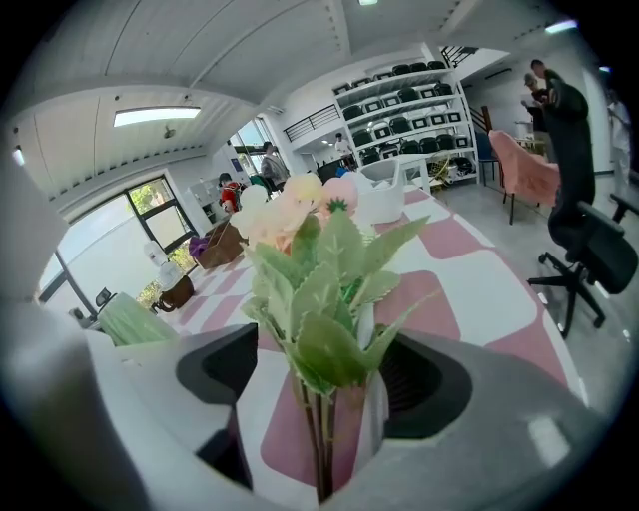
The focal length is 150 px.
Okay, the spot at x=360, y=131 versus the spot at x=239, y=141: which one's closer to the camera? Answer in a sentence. Between the spot at x=360, y=131 and the spot at x=239, y=141, the one more in the foreground is the spot at x=360, y=131.
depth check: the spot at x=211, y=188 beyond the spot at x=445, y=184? yes
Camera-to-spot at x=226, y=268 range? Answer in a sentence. The scene depth at the spot at x=226, y=268 is 40 cm.
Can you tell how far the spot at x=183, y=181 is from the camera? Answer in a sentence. Along the camera's viewing axis, the spot at x=183, y=181 is 248 cm out.
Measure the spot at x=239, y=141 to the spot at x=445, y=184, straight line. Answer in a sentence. The distance of the spot at x=239, y=141 from the spot at x=445, y=184 is about 605 cm.
